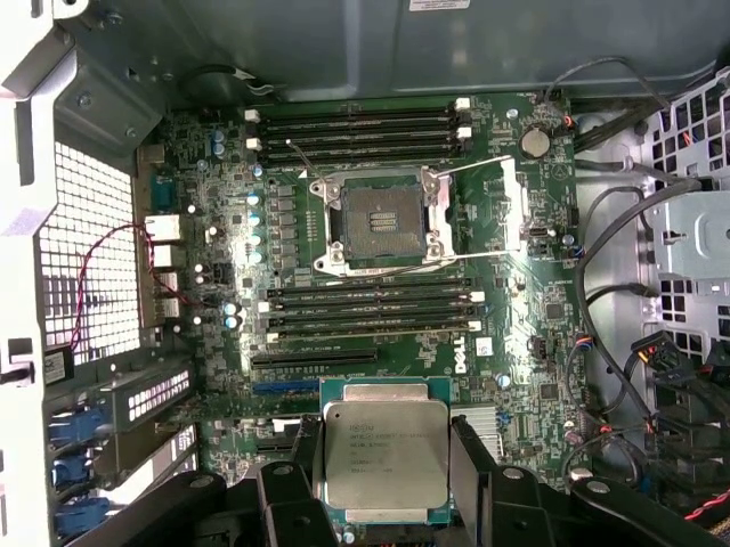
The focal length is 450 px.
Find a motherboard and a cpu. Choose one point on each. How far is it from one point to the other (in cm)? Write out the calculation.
Motherboard: at (518, 308), depth ≈ 33.0 cm
Cpu: at (387, 441), depth ≈ 15.3 cm
Gap in the image plane ≈ 11.1 cm
Depth gap = 33.0 − 15.3 = 17.7 cm
Distance = √(gap in the image plane² + depth gap²) = √(11.1² + 17.7²) = 20.9 cm
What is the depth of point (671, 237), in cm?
24.9
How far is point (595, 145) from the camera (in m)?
0.343
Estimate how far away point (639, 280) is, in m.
0.345
